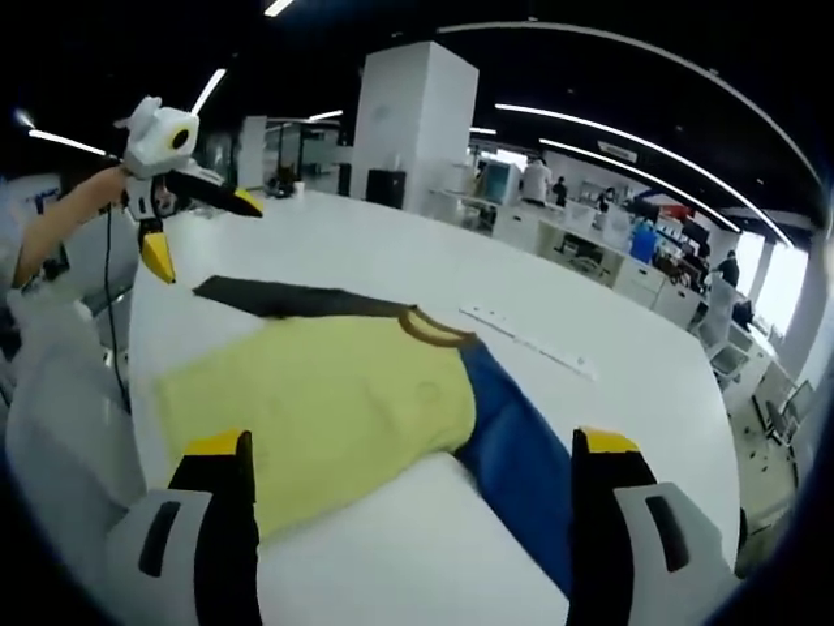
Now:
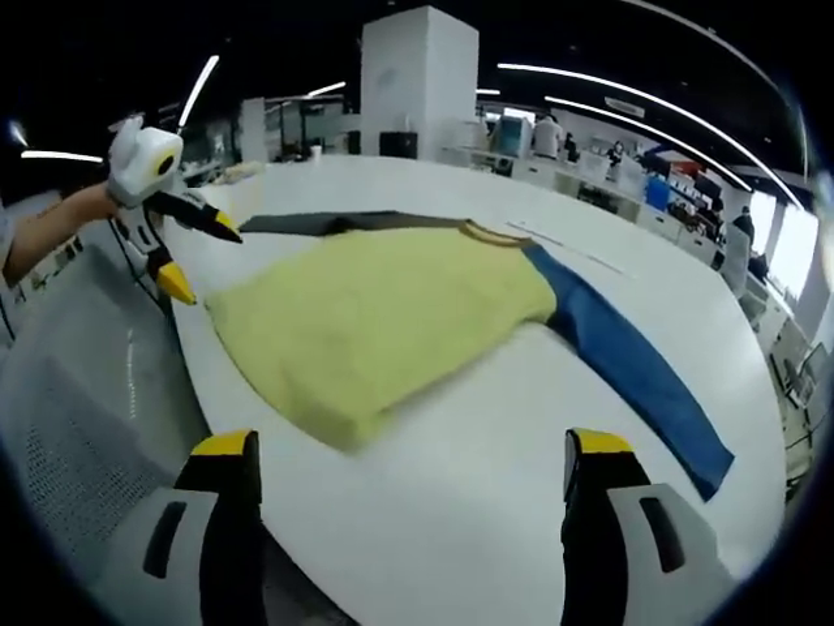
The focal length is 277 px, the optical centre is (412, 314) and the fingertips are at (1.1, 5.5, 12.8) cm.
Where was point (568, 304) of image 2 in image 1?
[487, 431]
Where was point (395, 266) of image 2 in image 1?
[318, 371]
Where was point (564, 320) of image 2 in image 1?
[476, 452]
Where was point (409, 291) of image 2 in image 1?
[322, 407]
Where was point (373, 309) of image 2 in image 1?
[284, 425]
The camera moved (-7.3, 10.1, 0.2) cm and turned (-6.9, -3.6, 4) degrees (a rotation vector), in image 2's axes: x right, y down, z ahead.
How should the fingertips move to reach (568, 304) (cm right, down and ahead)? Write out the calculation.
In image 1: (487, 431)
Lens distortion: too large to triangulate
Estimated depth ≈ 29.1 cm
Right of the camera ≈ 18.6 cm
Down from the camera ≈ -1.2 cm
From the fingertips = (right, down, depth) − fingertips = (18.6, -1.2, 29.1) − (1.1, 5.5, 12.8) = (17.5, -6.7, 16.3) cm
Between the fingers? no
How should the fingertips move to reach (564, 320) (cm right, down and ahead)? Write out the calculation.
In image 1: (476, 452)
Lens distortion: too large to triangulate
Estimated depth ≈ 26.2 cm
Right of the camera ≈ 16.3 cm
Down from the camera ≈ 0.6 cm
From the fingertips = (right, down, depth) − fingertips = (16.3, 0.6, 26.2) − (1.1, 5.5, 12.8) = (15.2, -4.9, 13.4) cm
Between the fingers? no
